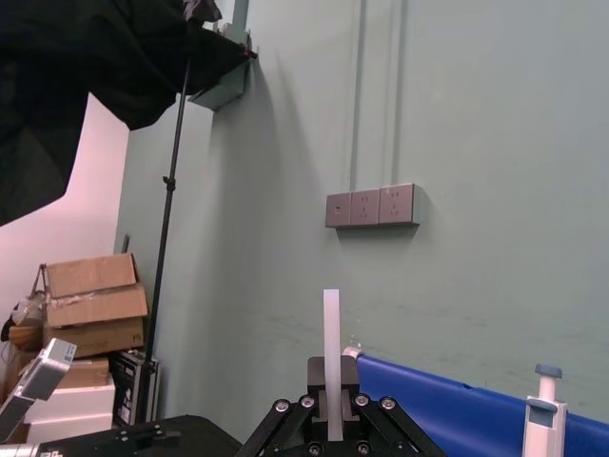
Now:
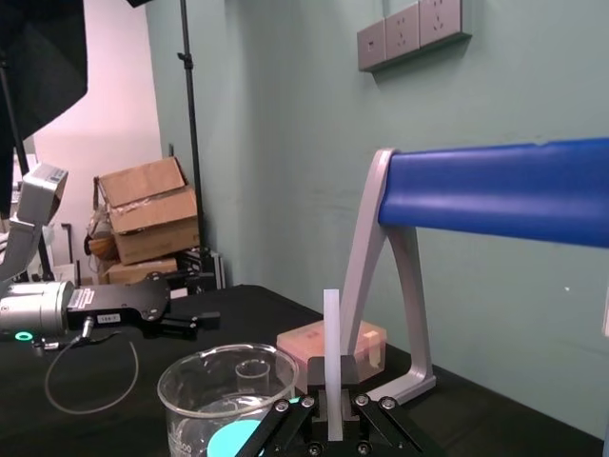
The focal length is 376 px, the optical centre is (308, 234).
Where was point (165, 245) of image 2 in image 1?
[100, 343]
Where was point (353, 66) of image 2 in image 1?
[320, 220]
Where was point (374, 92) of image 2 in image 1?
[336, 246]
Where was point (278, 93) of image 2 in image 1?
[248, 221]
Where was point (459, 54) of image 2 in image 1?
[409, 235]
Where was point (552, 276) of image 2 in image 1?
hidden
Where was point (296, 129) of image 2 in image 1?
[260, 257]
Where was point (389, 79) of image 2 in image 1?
[350, 238]
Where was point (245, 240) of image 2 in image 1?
[190, 350]
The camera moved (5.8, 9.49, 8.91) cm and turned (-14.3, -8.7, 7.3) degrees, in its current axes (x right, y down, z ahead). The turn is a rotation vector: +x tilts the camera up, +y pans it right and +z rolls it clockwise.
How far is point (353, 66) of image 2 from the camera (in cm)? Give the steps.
Match in image 1: (320, 220)
Lens distortion: small
Without the rotation = (320, 220) rotated by (14.3, 8.7, -7.3) degrees = (372, 117)
Shift in y = 117 − 66 = 51 px
Pixels from centre = 117 − 234 = -117 px
Depth = (focal length × move down − pixels from centre × move ahead) / shift = (376 × 9.49 − (-117) × 8.91) / 51 = (3568.24 − (-1042.47)) / 51 = 4610.71 / 51 = 90.4 cm
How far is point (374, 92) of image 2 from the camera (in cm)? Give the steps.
Match in image 1: (336, 246)
Lens distortion: small
Without the rotation = (336, 246) rotated by (14.3, 8.7, -7.3) degrees = (391, 142)
Shift in y = 142 − 92 = 50 px
Pixels from centre = 142 − 234 = -92 px
Depth = (focal length × move down − pixels from centre × move ahead) / shift = (376 × 9.49 − (-92) × 8.91) / 50 = (3568.24 − (-819.72)) / 50 = 4387.96 / 50 = 87.8 cm
